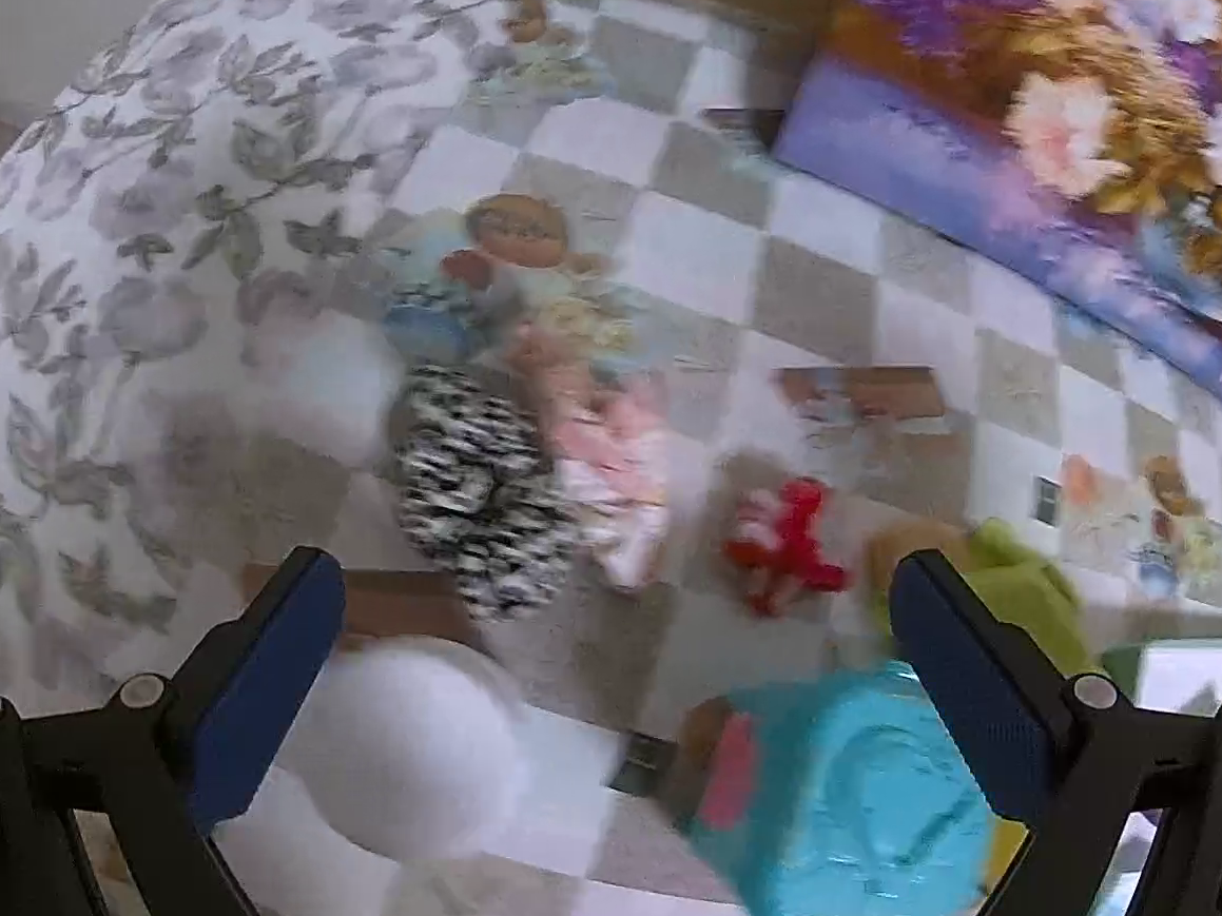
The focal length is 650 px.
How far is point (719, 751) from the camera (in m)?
0.199
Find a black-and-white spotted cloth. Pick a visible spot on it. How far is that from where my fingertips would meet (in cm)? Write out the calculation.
Where the fingertips would meet: pixel (611, 537), depth ≈ 13.1 cm
Black-and-white spotted cloth: pixel (484, 508), depth ≈ 21.2 cm
Ahead = object depth - fingertip depth = 21.2 - 13.1 = 8.1 cm
Right of the fingertips ≈ -4.3 cm
Down from the fingertips ≈ 1.2 cm
Total distance = sqrt(ahead^2 + right^2 + down^2) = sqrt(8.1^2 + (-4.3)^2 + 1.2^2) = 9.2 cm
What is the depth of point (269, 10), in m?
0.358
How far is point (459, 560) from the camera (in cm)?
20.5
